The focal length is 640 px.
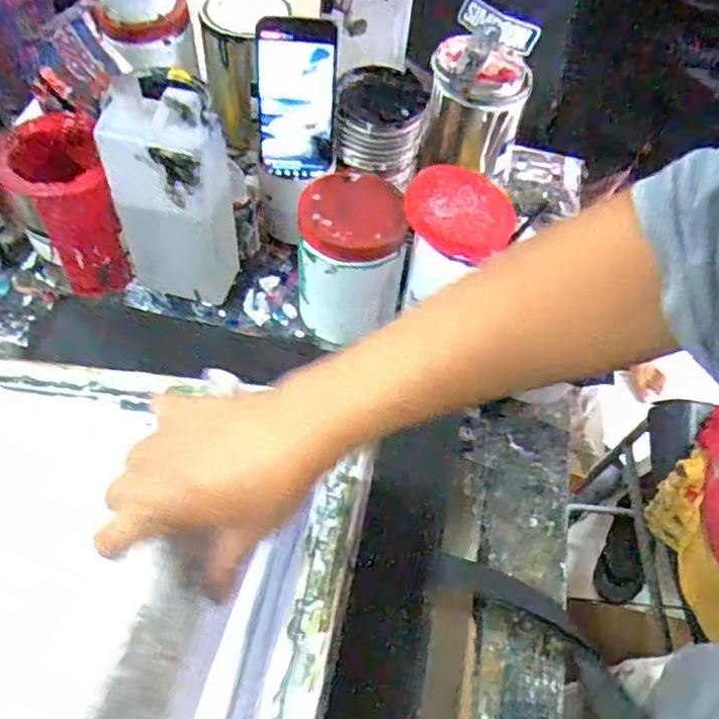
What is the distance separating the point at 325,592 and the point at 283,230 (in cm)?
42.0

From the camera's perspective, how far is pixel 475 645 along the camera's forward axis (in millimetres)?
523

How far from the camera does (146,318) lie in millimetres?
681

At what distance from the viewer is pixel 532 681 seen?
510mm

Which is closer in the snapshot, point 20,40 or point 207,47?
point 20,40

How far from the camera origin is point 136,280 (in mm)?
691

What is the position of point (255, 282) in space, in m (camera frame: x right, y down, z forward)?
(-0.115, -0.084, 0.708)

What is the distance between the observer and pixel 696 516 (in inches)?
30.80

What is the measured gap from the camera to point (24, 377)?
21.46 inches

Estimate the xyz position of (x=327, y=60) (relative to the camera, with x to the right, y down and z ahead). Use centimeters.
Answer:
(-3.2, -28.9, 62.9)

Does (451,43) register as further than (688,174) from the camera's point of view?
Yes

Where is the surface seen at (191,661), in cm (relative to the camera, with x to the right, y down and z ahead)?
(-9.7, 17.4, 36.0)

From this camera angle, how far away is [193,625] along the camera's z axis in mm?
361

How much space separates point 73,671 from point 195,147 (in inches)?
16.30

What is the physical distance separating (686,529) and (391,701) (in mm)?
482

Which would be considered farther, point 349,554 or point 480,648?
point 480,648

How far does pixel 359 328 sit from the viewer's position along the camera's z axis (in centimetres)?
64.1

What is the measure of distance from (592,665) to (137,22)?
30.92 inches

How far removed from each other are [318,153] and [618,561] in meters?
1.049

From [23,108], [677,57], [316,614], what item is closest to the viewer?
[316,614]

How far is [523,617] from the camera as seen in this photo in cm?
53.3

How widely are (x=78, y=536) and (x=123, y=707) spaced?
230mm

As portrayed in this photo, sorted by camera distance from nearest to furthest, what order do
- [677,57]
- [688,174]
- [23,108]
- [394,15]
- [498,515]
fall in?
[688,174] → [498,515] → [23,108] → [394,15] → [677,57]
